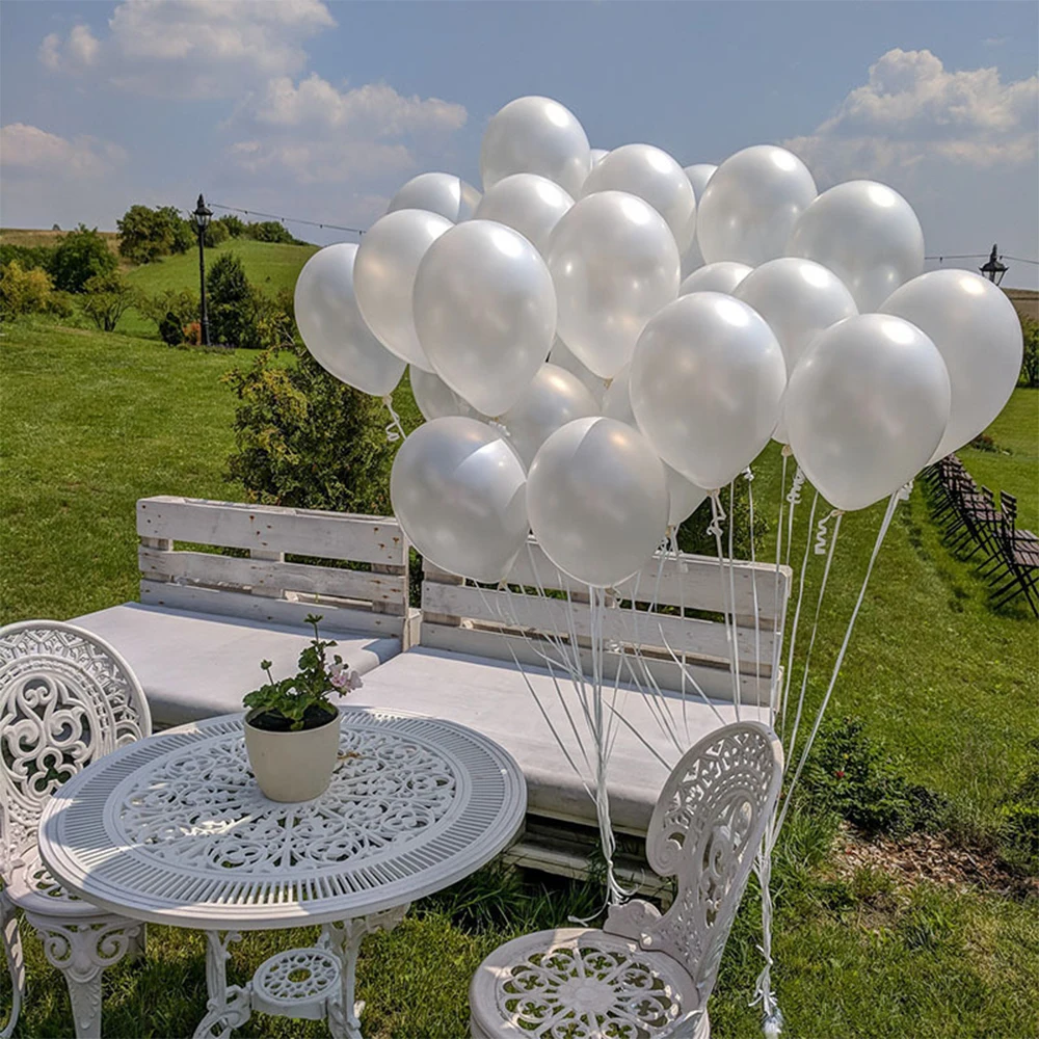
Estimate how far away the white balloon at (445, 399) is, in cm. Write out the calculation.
Endpoints: (413, 366), (478, 420)
Real size ≈ 27.6 cm
Size in the image = √((478 - 413)² + (420 - 366)²) = 85 px
Focal length ≈ 860 px
Depth = focal length · real size / size in the image = 860 · 27.6 / 85 = 279.2 cm
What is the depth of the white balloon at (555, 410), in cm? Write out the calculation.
Endpoints: (510, 441), (584, 384)
Real size ≈ 24.5 cm
Size in the image = √((584 - 510)² + (441 - 384)²) = 93 px
Depth = focal length · real size / size in the image = 860 · 24.5 / 93 = 226.6 cm
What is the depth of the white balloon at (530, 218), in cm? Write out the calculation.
Endpoints: (488, 188), (556, 226)
Real size ≈ 22.0 cm
Size in the image = √((556 - 488)² + (226 - 188)²) = 78 px
Depth = focal length · real size / size in the image = 860 · 22.0 / 78 = 242.6 cm
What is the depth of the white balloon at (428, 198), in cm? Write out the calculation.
Endpoints: (398, 190), (478, 202)
Real size ≈ 26.3 cm
Size in the image = √((478 - 398)² + (202 - 190)²) = 81 px
Depth = focal length · real size / size in the image = 860 · 26.3 / 81 = 279.2 cm
